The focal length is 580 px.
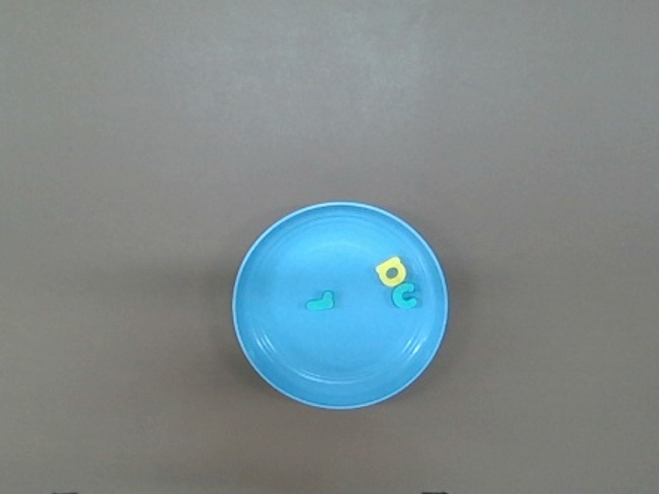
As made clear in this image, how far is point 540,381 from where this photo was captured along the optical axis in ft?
1.876

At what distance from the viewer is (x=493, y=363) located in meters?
0.568

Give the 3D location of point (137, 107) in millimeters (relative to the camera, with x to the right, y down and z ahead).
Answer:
(-174, -125, 517)

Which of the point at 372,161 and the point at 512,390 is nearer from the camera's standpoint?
the point at 372,161

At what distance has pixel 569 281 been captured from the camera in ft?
1.821

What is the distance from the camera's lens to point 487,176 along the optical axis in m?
0.536

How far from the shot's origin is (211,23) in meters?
0.507

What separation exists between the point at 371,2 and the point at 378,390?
0.347 metres

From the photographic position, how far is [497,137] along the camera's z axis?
0.531 m

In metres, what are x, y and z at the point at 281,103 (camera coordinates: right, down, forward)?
(-0.043, -0.127, 0.520)

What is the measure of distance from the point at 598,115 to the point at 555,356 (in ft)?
0.738

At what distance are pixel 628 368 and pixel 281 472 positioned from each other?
0.359 metres

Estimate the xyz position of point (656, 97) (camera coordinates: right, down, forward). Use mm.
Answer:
(283, -128, 528)

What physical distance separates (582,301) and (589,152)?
137 mm

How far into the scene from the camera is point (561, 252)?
1.805 feet

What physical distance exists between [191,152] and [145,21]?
0.118m

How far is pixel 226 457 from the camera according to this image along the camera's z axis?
579mm

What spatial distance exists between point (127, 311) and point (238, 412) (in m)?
0.151

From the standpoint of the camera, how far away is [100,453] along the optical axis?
57.4cm
